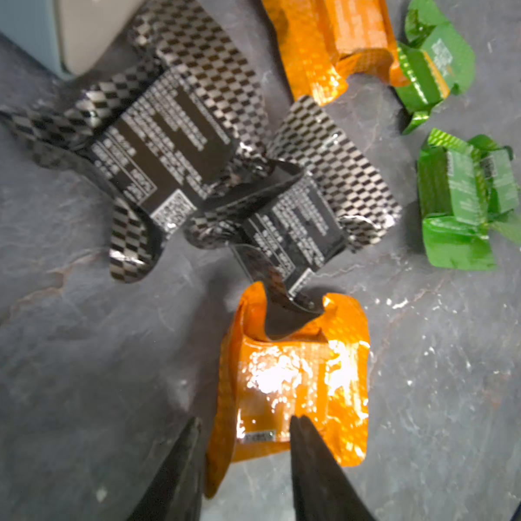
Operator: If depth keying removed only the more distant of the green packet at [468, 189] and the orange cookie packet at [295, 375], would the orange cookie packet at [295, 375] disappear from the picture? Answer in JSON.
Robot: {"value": "no"}
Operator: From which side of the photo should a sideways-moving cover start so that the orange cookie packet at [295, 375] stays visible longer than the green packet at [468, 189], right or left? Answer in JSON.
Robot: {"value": "right"}
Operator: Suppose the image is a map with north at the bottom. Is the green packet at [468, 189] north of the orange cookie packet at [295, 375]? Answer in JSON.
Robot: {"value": "no"}
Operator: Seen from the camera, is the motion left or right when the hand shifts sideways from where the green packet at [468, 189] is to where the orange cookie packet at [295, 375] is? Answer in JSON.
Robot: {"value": "left"}
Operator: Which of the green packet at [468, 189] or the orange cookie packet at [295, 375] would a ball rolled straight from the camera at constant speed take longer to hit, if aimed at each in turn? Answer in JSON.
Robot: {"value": "the green packet"}
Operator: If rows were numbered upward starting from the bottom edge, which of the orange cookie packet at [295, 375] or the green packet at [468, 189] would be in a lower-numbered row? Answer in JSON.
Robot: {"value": "the orange cookie packet"}
